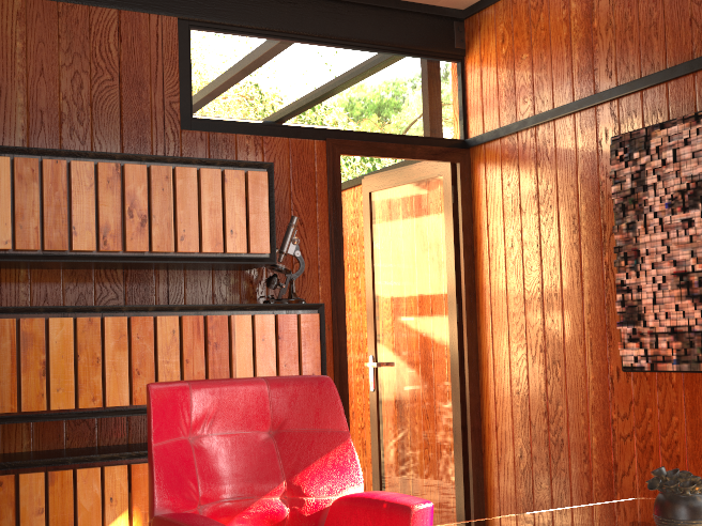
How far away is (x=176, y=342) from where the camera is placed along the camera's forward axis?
132 inches

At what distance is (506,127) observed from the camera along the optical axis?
4182mm

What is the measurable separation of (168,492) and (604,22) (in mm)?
2467

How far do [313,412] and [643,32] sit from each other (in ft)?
6.29

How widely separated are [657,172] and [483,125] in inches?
44.6

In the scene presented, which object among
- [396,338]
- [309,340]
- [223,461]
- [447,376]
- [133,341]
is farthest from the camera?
[396,338]

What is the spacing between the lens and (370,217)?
16.2ft

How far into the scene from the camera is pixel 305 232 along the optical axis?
401cm

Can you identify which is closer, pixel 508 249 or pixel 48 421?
pixel 48 421

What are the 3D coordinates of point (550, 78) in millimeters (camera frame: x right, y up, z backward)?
(817, 756, -3964)

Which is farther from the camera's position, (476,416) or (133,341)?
(476,416)

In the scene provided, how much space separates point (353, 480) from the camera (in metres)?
2.58

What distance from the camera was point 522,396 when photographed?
13.4 feet

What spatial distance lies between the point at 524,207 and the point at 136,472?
6.44 feet

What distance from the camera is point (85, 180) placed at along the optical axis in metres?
3.26

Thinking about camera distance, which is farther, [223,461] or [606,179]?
[606,179]

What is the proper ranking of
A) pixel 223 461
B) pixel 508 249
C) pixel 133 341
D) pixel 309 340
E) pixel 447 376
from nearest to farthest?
pixel 223 461, pixel 133 341, pixel 309 340, pixel 508 249, pixel 447 376

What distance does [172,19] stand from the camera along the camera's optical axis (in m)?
3.81

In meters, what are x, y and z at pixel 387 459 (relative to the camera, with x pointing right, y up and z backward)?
(0.19, -0.99, -4.77)

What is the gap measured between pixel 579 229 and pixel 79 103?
200 centimetres

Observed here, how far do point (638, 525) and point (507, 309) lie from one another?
2.19 metres

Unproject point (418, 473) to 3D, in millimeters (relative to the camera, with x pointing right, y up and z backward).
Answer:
(330, -1022, -4595)

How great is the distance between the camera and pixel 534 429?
4.01 m
